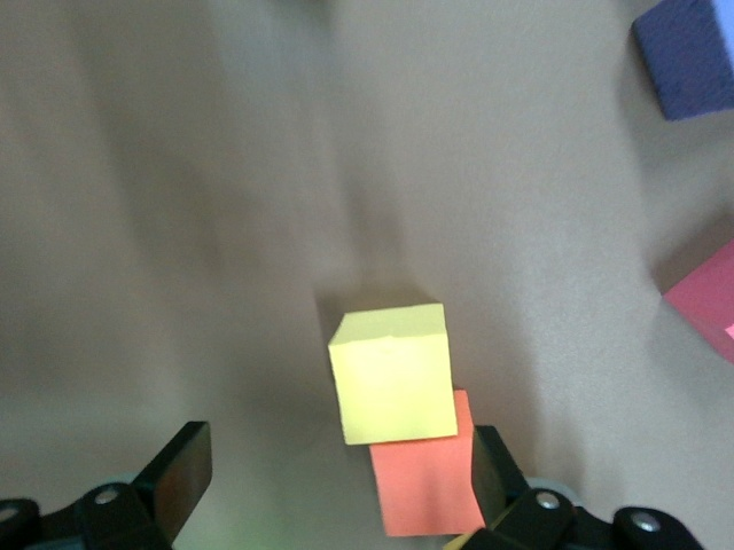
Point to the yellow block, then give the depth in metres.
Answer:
(391, 371), 0.229 metres

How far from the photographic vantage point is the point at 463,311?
0.28 meters

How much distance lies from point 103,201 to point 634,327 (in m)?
0.35

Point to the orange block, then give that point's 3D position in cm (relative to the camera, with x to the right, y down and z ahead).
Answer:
[426, 482], at (3.1, 11.2, 24.5)

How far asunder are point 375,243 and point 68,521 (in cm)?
20.7

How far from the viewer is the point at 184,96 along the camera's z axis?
0.884ft

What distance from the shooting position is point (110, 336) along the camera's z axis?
1.019ft

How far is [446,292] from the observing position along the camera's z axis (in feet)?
0.92

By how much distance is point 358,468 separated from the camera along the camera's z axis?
1.036 feet

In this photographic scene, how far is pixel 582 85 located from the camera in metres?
0.25

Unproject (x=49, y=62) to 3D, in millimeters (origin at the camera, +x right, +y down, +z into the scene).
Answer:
(-198, -134, 272)

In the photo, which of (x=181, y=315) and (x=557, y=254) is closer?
(x=557, y=254)

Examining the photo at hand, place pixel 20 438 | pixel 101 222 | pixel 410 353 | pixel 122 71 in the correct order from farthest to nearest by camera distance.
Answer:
pixel 20 438
pixel 101 222
pixel 122 71
pixel 410 353

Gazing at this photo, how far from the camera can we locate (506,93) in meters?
0.25

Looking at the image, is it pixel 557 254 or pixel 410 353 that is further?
pixel 557 254

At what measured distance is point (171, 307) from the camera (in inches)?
11.86

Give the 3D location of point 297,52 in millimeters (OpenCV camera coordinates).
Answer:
(-43, -133, 258)

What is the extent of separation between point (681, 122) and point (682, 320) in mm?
117

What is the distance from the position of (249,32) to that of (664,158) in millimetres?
251
